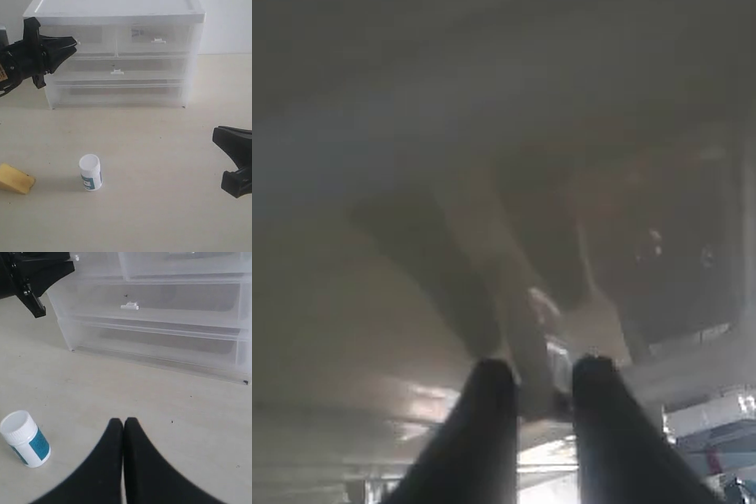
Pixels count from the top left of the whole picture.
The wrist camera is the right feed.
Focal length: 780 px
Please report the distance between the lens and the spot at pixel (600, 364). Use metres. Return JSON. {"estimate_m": 0.112}
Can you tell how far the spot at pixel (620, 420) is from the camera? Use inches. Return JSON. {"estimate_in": 3.7}
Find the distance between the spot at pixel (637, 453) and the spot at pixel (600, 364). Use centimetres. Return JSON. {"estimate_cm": 2.5}
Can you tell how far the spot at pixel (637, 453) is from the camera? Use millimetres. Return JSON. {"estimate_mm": 88}
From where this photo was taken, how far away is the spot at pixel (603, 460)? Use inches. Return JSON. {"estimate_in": 3.4}
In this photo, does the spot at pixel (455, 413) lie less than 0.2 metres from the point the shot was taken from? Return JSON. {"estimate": true}
